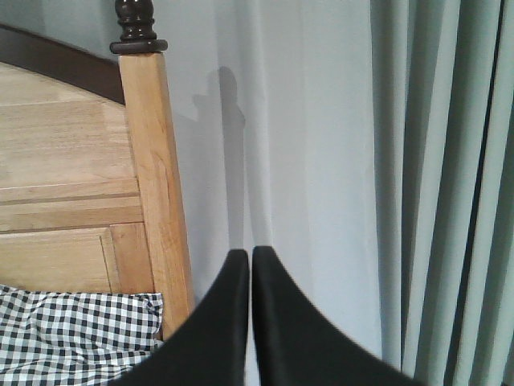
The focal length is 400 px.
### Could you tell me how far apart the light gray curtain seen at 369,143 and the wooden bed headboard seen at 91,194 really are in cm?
53.8 cm

